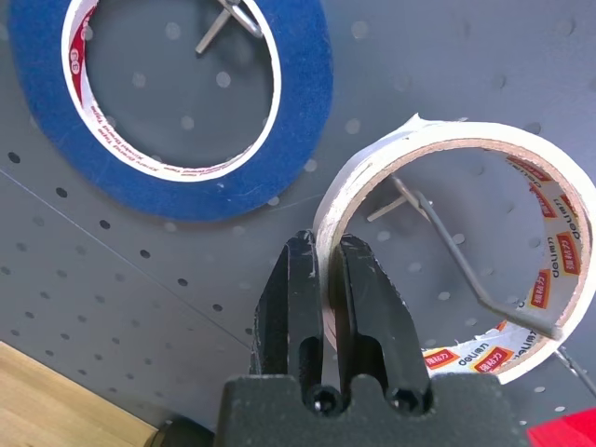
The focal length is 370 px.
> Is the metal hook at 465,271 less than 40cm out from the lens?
Yes
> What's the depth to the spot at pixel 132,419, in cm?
26.0cm
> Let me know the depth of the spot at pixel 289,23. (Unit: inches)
4.9in
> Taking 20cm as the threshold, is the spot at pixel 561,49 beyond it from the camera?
No
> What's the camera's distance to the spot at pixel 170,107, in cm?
14.8cm
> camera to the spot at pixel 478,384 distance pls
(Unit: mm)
61mm
